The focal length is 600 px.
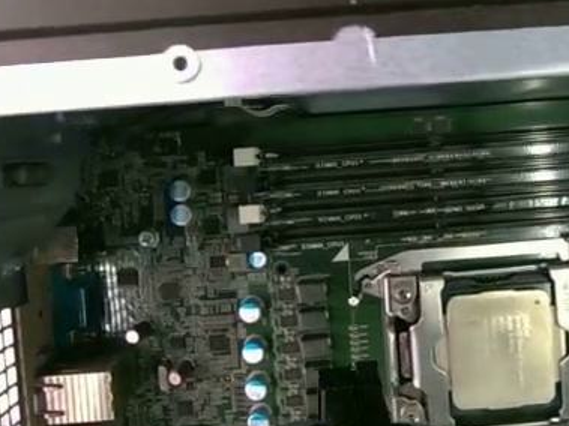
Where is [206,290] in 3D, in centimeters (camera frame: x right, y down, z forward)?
(-2.9, 2.9, 23.1)

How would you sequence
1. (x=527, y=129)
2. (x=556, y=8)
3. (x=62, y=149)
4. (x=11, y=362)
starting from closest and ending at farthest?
(x=556, y=8)
(x=62, y=149)
(x=11, y=362)
(x=527, y=129)

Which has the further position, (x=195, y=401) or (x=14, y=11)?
(x=195, y=401)

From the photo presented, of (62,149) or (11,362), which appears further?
(11,362)

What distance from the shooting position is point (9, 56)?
78mm

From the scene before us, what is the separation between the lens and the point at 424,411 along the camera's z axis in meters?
0.23

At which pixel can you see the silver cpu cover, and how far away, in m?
(419, 354), 0.223 m

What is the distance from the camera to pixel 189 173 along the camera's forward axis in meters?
0.23

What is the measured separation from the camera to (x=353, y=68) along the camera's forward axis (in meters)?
0.08

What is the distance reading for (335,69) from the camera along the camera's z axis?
0.08 m

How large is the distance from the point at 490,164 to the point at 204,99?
167 millimetres

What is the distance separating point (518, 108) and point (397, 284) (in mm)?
81

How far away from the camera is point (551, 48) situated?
0.244 ft

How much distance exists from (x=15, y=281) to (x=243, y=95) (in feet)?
0.49

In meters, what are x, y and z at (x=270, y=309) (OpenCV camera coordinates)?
(-0.005, 0.036, 0.230)

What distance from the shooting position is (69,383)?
20.5 centimetres

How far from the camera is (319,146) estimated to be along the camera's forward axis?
224 mm

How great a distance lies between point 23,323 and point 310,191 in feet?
0.35
